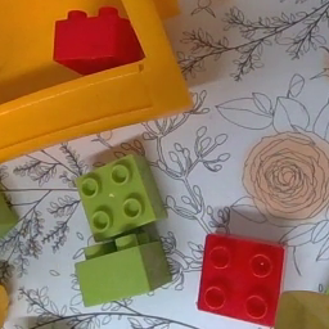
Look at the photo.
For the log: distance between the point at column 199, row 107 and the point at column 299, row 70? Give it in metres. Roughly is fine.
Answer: 0.05 metres
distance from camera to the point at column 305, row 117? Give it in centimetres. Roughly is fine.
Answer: 23 centimetres
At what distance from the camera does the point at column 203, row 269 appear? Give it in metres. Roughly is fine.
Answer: 0.21 metres
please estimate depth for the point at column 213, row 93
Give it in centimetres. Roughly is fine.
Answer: 24 centimetres
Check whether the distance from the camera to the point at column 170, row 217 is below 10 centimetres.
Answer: No
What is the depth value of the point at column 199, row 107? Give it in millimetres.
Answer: 240 millimetres
